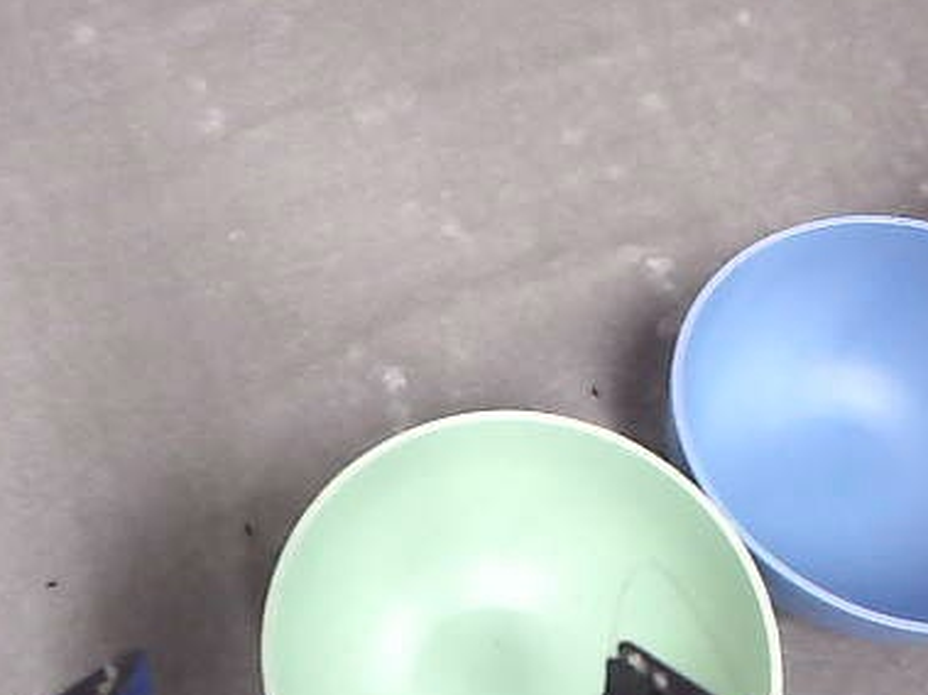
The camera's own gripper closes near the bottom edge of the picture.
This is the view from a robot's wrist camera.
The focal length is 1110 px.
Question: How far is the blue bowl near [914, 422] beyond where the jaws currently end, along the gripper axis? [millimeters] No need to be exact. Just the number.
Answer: 290

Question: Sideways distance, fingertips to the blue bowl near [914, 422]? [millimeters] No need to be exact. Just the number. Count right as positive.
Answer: +204

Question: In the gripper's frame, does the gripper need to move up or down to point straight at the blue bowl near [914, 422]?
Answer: down

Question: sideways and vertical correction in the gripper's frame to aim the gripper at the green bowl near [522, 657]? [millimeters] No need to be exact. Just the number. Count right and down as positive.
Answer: [+50, +131]

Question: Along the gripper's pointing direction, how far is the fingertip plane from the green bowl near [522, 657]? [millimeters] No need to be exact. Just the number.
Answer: 228

